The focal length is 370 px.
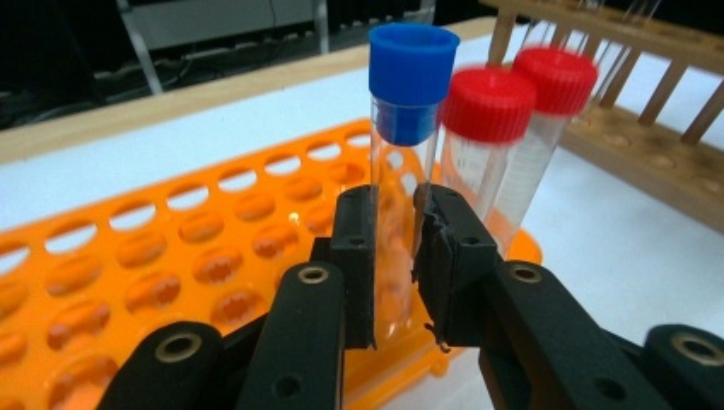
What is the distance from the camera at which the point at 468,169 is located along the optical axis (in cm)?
8.9

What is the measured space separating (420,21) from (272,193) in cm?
256.4

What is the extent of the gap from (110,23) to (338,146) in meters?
2.030

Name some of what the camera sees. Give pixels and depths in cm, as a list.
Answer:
- blue cap (414,81): 5.9 cm
- orange rack (128,257): 14.0 cm

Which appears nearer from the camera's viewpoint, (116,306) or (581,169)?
(116,306)

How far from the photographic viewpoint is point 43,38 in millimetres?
1224

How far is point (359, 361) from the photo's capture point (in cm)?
9.9

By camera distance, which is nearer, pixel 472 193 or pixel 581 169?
pixel 472 193

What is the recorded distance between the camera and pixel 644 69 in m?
0.378

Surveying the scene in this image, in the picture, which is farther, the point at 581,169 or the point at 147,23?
the point at 147,23

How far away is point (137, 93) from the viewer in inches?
65.76

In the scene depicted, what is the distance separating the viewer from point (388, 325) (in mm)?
98

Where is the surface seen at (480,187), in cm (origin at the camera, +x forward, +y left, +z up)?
(8.7, -2.8, 0.4)

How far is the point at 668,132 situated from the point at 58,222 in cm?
37.1

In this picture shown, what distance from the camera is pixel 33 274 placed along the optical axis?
13.2 cm

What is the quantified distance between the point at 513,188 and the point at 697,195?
186 mm

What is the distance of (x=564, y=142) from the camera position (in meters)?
0.274

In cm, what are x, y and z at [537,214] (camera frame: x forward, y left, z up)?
(22.6, -10.7, -0.5)
